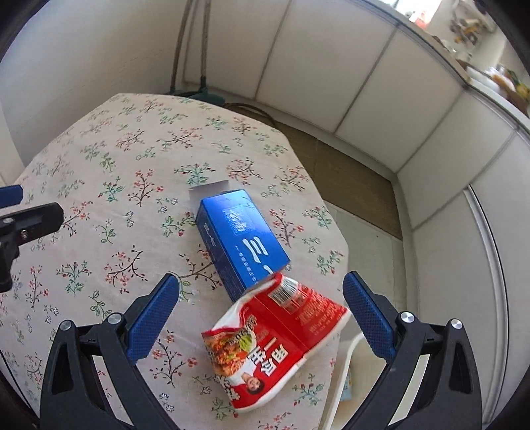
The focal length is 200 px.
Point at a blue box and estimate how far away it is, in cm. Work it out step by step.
Pixel: (243, 248)
Edges: (210, 255), (265, 221)
Span in the image = √((265 - 210)² + (255 - 221)²) = 65 px
Actual span ≈ 7.0 cm
Distance = focal length × actual span / span in the image = 200 × 7.0 / 65 = 21.5 cm
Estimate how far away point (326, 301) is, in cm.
16.9
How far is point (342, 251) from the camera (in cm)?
28.4
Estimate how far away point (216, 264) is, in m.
0.21
